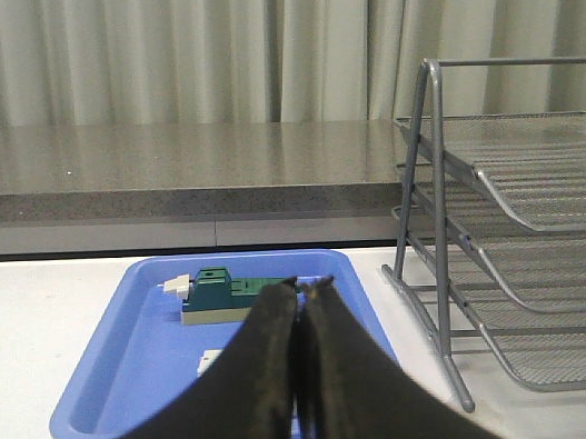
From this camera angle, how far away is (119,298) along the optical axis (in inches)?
22.47

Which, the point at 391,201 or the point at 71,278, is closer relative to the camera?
the point at 71,278

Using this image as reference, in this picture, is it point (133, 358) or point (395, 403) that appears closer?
point (395, 403)

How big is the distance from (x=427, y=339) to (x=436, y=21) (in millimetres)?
903

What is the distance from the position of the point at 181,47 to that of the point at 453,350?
956mm

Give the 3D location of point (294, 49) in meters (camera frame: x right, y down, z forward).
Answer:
(0.003, -0.384, 1.217)

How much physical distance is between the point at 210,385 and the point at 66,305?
1.965ft

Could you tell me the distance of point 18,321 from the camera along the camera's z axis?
23.20 inches

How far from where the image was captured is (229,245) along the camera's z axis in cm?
76.7

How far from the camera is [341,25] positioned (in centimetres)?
119.2

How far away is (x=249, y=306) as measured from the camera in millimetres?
569

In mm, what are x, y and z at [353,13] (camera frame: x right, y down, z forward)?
(133, -455, 1188)

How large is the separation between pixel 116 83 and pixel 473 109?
33.15 inches

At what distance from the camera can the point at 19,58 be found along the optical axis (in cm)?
120.3

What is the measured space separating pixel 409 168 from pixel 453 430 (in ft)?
1.71

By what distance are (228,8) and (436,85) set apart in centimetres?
87.1

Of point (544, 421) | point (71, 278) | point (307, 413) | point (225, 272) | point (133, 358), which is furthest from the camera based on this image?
point (71, 278)

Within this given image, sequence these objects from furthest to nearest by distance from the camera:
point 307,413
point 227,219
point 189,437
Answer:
point 227,219, point 307,413, point 189,437

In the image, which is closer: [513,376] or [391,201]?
[513,376]

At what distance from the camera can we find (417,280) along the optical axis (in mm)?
644

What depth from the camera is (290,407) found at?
9.1 centimetres

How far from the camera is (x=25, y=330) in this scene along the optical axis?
0.57 meters

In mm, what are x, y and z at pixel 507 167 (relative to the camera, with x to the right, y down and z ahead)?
(216, -53, 547)
